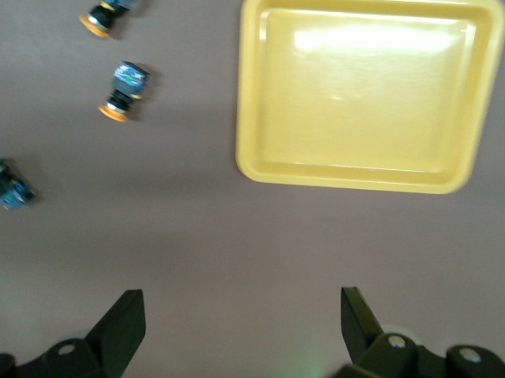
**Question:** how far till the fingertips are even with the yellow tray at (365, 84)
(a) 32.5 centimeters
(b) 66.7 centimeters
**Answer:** a

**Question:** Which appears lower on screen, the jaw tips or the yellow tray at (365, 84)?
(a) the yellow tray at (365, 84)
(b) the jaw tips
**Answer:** b

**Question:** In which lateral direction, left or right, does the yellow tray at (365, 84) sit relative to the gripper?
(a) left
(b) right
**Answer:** b

